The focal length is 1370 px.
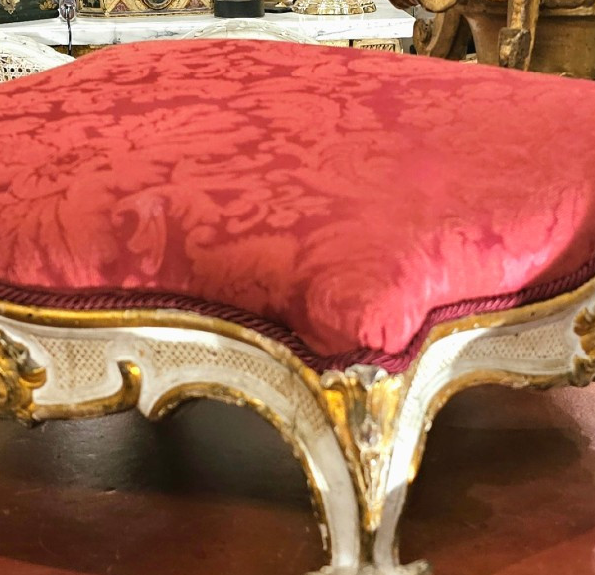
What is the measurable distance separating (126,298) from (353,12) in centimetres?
165

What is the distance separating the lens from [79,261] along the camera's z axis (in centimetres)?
98

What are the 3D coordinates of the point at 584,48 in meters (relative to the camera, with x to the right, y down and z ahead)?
(0.35, -0.29, 1.67)

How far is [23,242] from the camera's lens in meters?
1.00

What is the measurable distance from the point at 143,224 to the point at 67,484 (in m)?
0.43

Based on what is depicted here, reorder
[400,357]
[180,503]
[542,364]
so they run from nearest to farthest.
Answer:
[400,357] < [542,364] < [180,503]

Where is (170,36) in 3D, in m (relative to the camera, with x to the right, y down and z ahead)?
(-0.23, -0.45, 2.45)

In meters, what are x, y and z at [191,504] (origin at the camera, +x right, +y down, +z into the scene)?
(-0.10, 0.20, 1.25)

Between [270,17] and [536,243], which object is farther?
[270,17]

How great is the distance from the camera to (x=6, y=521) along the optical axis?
1219 mm

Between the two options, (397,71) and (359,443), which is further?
(397,71)

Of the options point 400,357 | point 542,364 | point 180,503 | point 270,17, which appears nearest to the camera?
point 400,357

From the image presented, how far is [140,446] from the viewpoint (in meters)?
1.42

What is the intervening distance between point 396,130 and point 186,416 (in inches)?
21.3

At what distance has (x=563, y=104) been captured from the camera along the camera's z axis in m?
1.17

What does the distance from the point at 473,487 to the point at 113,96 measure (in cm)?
49

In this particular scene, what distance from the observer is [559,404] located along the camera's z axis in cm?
150

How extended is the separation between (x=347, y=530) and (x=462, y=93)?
44cm

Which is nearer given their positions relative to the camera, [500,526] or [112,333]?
[112,333]

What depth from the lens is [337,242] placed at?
35.0 inches

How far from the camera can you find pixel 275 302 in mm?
897

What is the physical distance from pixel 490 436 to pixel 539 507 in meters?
0.20

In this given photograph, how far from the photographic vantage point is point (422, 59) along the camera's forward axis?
137 centimetres
